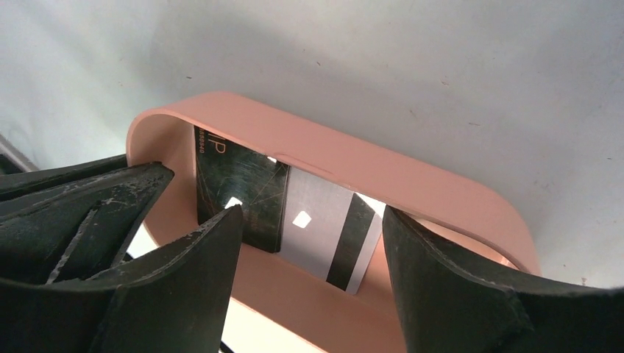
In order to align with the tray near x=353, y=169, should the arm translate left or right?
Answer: Right, as far as I can tell.
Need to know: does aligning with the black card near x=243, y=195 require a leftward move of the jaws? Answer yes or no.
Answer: Yes.
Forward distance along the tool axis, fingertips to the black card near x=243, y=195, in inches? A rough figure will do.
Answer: Something like 1 in.
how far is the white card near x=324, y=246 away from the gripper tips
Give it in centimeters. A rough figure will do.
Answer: Estimated at 4 cm.
